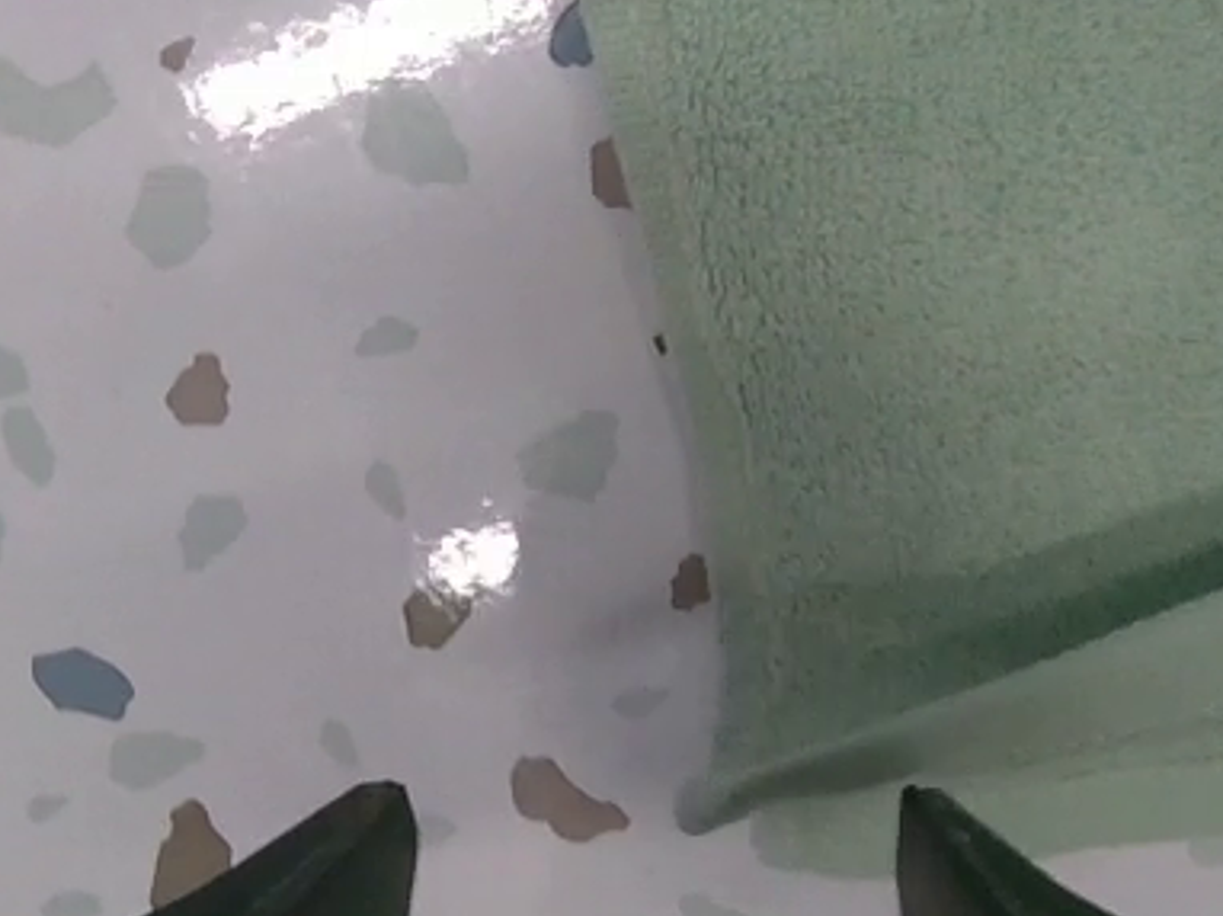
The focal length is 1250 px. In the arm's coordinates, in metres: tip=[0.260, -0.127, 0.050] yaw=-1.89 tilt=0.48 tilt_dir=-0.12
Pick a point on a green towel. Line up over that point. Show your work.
Green towel: at (1186, 225)
Spot straight below the gripper: (686, 673)
Offset right in the picture ≈ 0.063 m
Offset up in the picture ≈ 0.064 m
Picture right, in the arm's axes = (cos(yaw), sin(yaw)) = (cos(-1.89), sin(-1.89)) = (-0.314, -0.949)
Picture up, in the arm's axes = (-sin(yaw), cos(yaw)) = (0.949, -0.314)
Move = offset right × picture right + offset up × picture up = 0.063 × (-0.314, -0.949) + 0.064 × (0.949, -0.314) = (0.041, -0.080) m
New position = tip + move = (0.260, -0.127) + (0.041, -0.080) = (0.301, -0.207) m
Distance to move = √(0.041² + (-0.080)²) = 0.090 m
Already lined up (within 0.02 m)? 0.090 ≥ 0.02, so no
